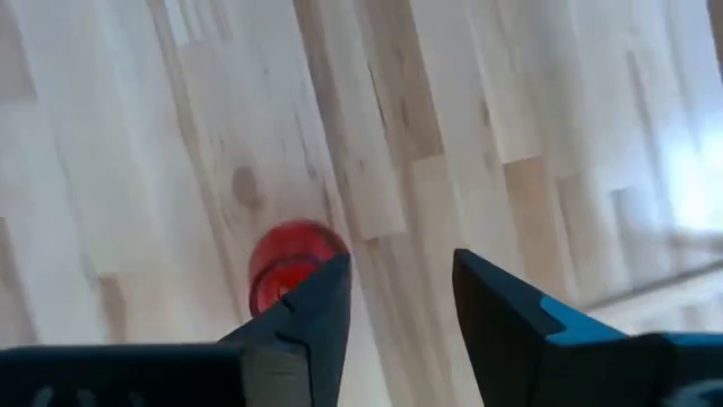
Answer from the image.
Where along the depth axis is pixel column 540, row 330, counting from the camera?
0.061 metres
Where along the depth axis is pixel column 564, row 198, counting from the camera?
0.303 metres
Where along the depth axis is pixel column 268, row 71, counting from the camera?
0.266 metres
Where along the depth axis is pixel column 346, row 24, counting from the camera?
0.275 metres
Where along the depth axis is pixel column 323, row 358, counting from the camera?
0.068 metres
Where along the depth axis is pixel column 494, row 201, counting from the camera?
0.294 metres
